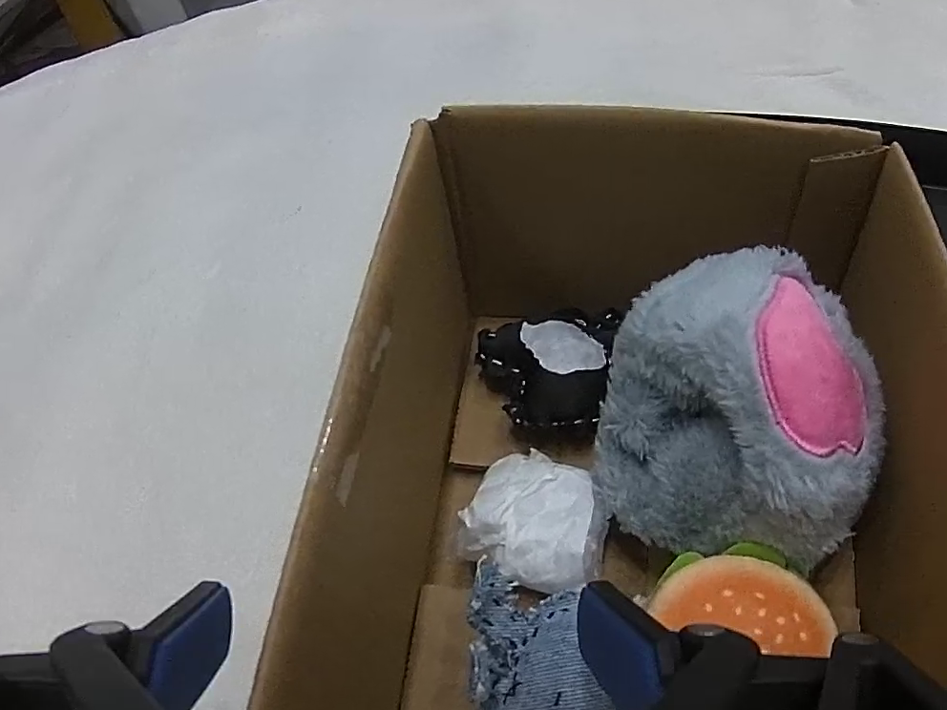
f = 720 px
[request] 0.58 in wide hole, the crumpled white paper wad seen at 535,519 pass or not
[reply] No
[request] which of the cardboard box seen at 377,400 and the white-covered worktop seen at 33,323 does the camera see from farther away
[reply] The white-covered worktop
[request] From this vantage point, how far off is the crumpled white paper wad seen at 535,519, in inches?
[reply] 7.0 in
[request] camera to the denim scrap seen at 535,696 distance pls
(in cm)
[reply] 15.9 cm
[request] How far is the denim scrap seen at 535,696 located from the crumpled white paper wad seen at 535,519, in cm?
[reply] 4.5 cm
